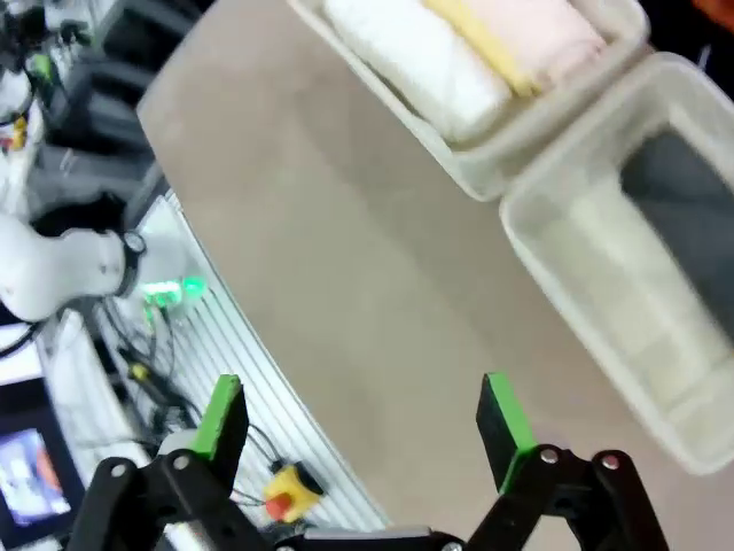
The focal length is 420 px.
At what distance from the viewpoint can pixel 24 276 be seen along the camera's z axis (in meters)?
0.45

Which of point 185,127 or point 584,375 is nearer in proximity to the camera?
point 584,375

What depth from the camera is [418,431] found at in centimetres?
44.4

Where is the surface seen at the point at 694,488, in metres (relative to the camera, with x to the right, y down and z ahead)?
(0.353, 0.221, 0.310)

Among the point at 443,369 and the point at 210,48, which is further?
the point at 210,48

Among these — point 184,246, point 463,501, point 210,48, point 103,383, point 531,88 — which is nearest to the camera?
point 531,88

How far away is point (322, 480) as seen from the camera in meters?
0.67

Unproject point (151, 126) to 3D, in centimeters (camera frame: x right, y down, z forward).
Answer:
(-38.1, -27.6, 63.0)

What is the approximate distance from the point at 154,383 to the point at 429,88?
78.5 cm

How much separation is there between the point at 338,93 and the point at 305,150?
0.275 ft

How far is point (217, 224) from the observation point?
56.0cm

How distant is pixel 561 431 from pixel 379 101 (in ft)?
1.37

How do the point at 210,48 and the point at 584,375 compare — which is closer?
the point at 584,375

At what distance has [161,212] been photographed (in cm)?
80.1

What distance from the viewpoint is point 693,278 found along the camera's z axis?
288 millimetres

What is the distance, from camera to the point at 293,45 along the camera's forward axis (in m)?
0.51

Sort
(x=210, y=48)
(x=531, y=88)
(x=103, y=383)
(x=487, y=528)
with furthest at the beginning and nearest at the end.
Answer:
(x=103, y=383)
(x=210, y=48)
(x=531, y=88)
(x=487, y=528)

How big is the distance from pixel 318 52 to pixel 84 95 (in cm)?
145.1

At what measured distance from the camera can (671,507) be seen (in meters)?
0.32

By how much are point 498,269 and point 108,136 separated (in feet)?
6.40

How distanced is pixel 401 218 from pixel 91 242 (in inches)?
20.69

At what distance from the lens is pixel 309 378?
1.645 ft

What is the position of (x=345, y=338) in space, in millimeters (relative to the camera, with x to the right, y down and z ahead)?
(-26, 63, 480)
